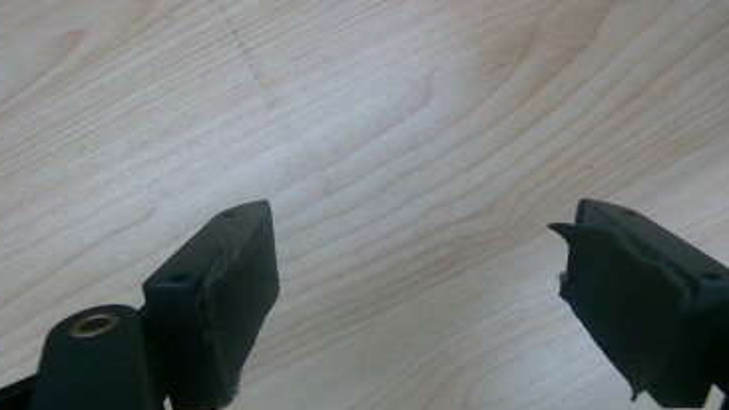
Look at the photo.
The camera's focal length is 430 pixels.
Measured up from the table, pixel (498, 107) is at 0 millimetres.
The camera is 175 millimetres above the table.
